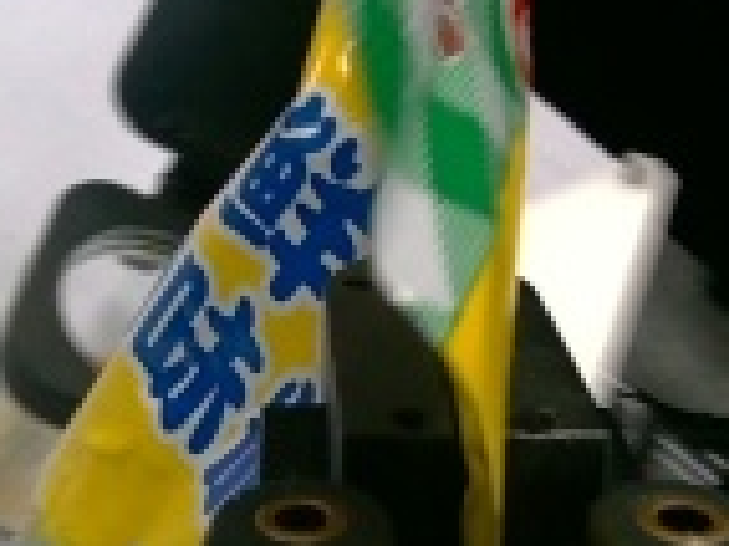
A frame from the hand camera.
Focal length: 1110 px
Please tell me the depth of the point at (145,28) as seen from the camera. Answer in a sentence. The point at (145,28) sits 29.4 cm from the camera.
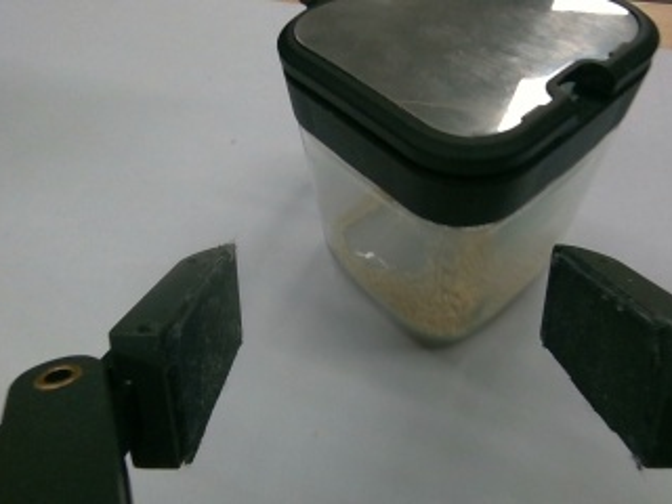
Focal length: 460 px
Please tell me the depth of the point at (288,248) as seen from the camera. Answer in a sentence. The point at (288,248) sits 18.5 cm from the camera.
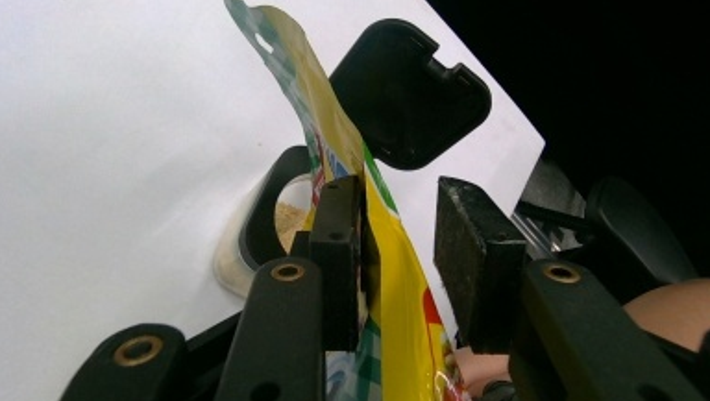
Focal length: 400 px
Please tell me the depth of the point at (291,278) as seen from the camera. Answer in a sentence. The point at (291,278) sits 7.4 cm from the camera.
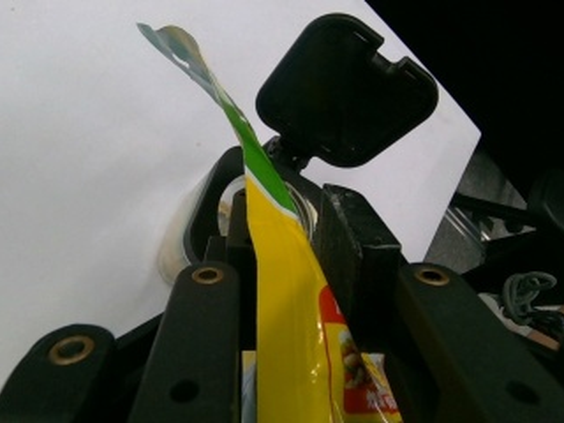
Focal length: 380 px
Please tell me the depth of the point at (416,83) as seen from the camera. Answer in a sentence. The point at (416,83) sits 17.8 cm from the camera.
